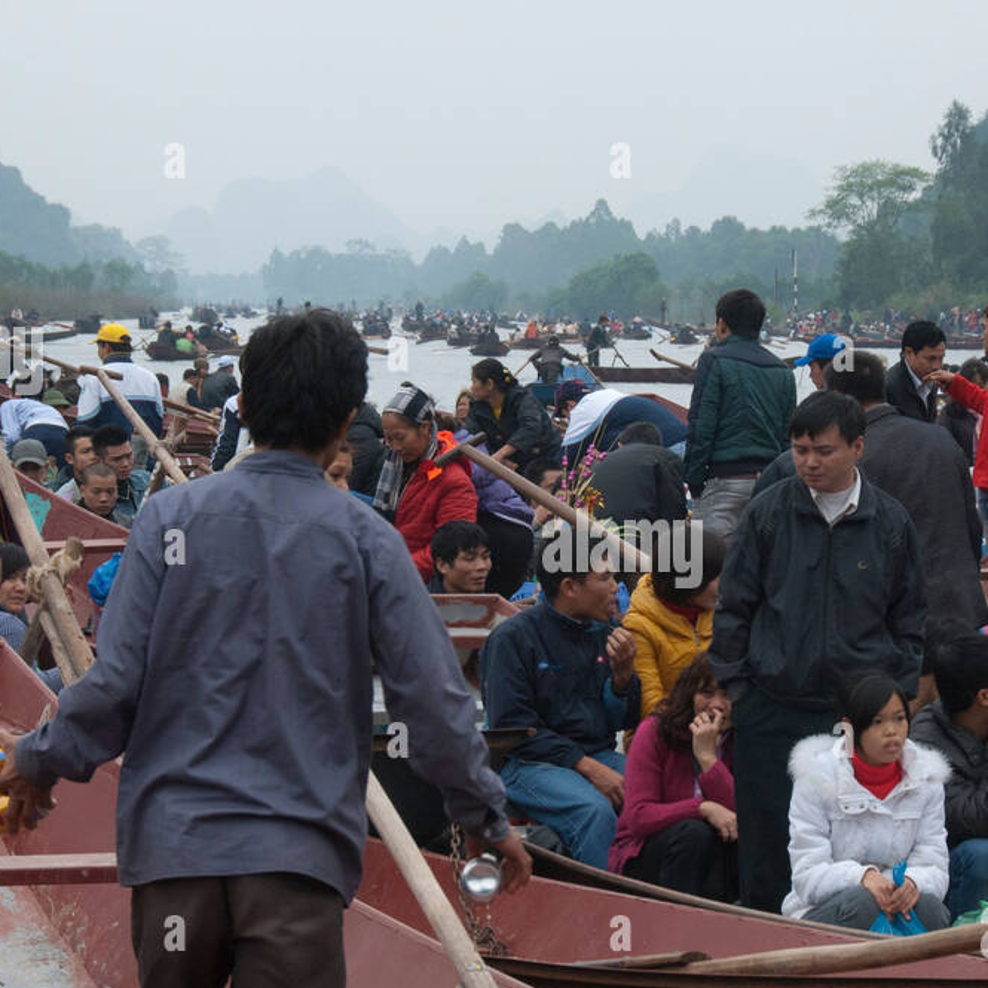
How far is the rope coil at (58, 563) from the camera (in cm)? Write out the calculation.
Edge pixels: (28, 590), (84, 549)
Physical size ~ 20.0 cm
Size in pixels = sqrt((84 - 28)**2 + (590 - 549)**2) = 69 px
Focal length ~ 1900 px
Distance = focal length * physical size / size in pixels = 1900 * 20.0 / 69 = 550.7 cm
